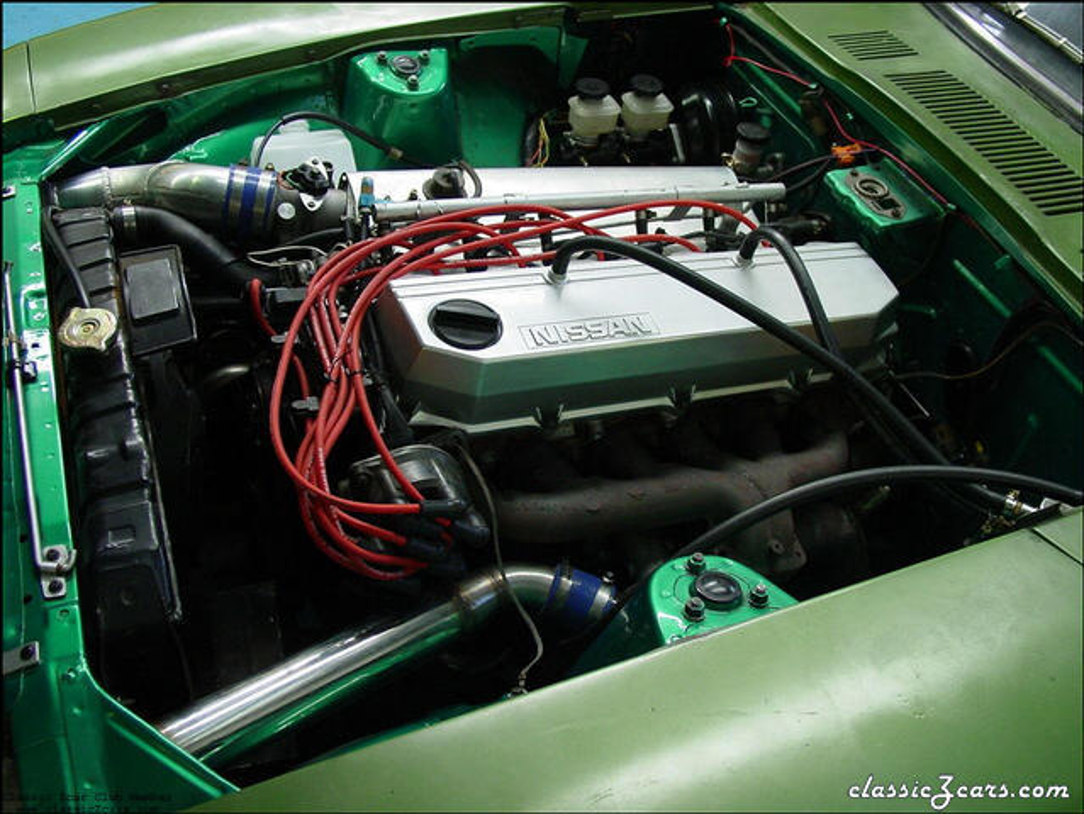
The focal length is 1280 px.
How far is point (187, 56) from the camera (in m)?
1.61
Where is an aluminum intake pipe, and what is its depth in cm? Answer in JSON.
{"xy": [370, 660], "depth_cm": 124.9}
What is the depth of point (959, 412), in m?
1.61
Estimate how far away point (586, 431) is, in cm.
142.9
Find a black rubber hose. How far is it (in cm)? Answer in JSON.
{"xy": [774, 331], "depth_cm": 135.2}
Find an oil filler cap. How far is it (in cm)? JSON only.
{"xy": [465, 324], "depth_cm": 132.2}
